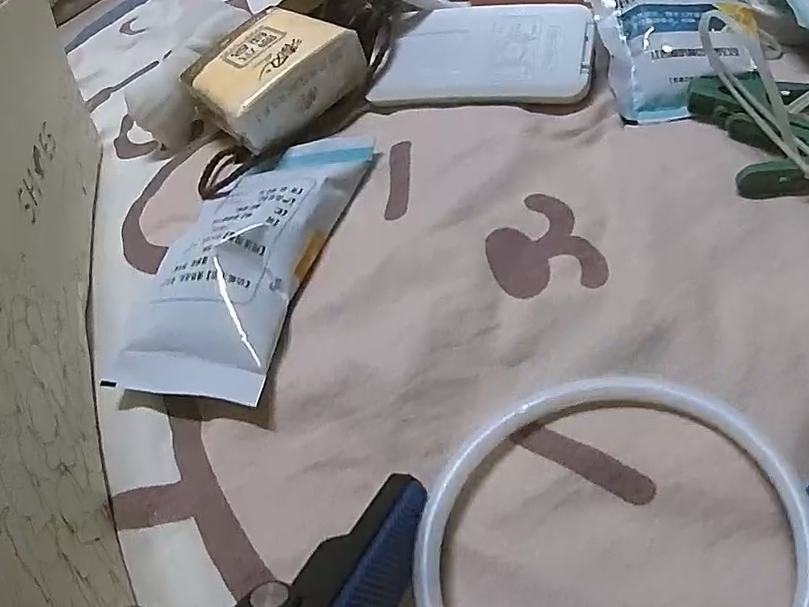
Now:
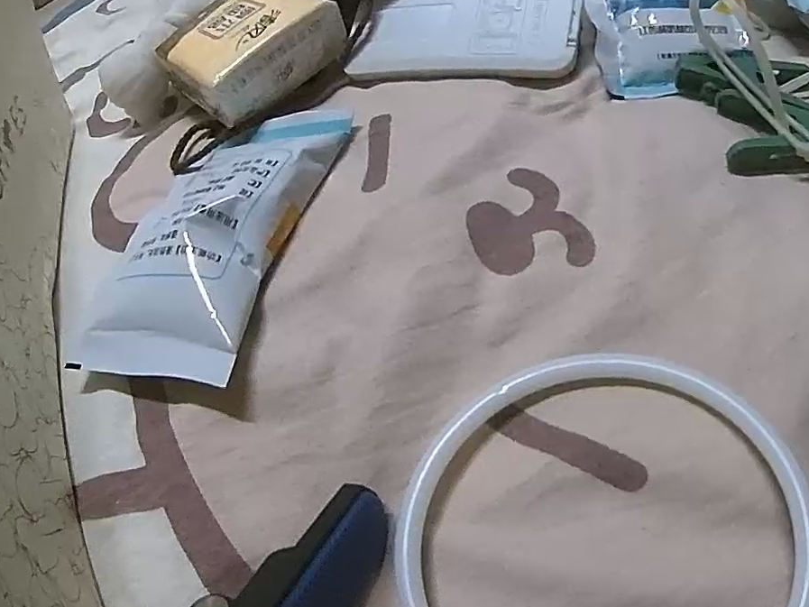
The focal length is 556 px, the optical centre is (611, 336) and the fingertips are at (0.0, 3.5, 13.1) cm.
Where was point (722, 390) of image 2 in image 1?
[727, 410]
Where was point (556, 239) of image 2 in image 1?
[571, 263]
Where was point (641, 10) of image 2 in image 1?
[653, 34]
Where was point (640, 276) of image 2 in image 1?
[651, 298]
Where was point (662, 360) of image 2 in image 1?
[670, 382]
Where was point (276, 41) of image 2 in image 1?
[298, 71]
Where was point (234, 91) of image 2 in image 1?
[258, 121]
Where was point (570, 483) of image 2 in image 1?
[582, 495]
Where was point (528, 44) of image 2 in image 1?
[542, 71]
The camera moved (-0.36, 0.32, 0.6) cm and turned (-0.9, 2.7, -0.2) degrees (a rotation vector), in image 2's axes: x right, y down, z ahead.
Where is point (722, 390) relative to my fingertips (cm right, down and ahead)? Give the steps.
Match in image 1: (727, 410)
Lens distortion: small
Without the rotation = (727, 410) rotated by (0.9, -2.7, 0.2) degrees = (699, 401)
Disparity in x = 699 - 722 = -23 px
Pixels from centre = 699 - 611 = 88 px
Depth = (focal length * move right - pixels from centre * move ahead) / disparity = (556 * (-0.36) - 88 * 0.6) / (-23) = (-200.16 - 52.8) / (-23) = -252.96 / (-23) = 11.0 cm
Right of the camera = (x - centre x) * depth / focal length = (722 - 611) * 11.0 / 556 = 2.2 cm
Down from the camera = (y - centre y) * depth / focal length = (390 - 336) * 11.0 / 556 = 1.1 cm
From the fingertips = (right, down, depth) - fingertips = (2.2, 1.1, 11.0) - (0.0, 3.5, 13.1) = (2.2, -2.4, -2.1) cm
Would closing now pinch that exact spot? no
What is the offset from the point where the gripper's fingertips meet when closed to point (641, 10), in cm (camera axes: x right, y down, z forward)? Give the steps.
Match in image 1: (653, 34)
Lens distortion: large, but it mostly cancels out here
Without the rotation = (653, 34) rotated by (0.9, -2.7, 0.2) degrees = (628, 23)
Disparity in x = 628 - 641 = -13 px
Pixels from centre = 628 - 611 = 17 px
Depth = (focal length * move right - pixels from centre * move ahead) / disparity = (556 * (-0.36) - 17 * 0.6) / (-13) = (-200.16 - 10.2) / (-13) = -210.36 / (-13) = 16.2 cm
Right of the camera ≈ 1.0 cm
Down from the camera ≈ -10.8 cm
From the fingertips = (right, down, depth) - fingertips = (1.0, -10.8, 16.2) - (0.0, 3.5, 13.1) = (1.0, -14.3, 3.1) cm
Would closing now pinch that exact spot? no
